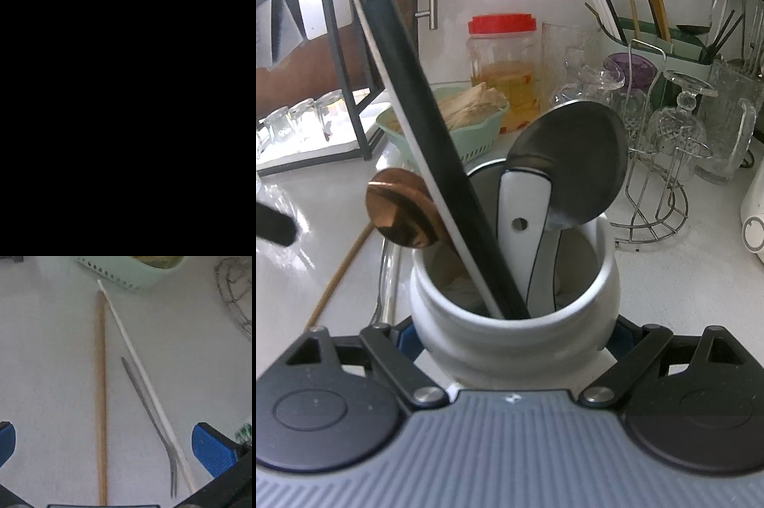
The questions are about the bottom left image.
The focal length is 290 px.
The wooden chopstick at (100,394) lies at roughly 25.3 centimeters from the camera.
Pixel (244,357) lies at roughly 32.4 centimeters from the camera.
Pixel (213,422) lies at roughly 27.9 centimeters from the camera.
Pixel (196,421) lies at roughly 27.3 centimeters from the camera.
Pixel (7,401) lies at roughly 22.6 centimeters from the camera.
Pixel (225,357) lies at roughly 31.4 centimeters from the camera.
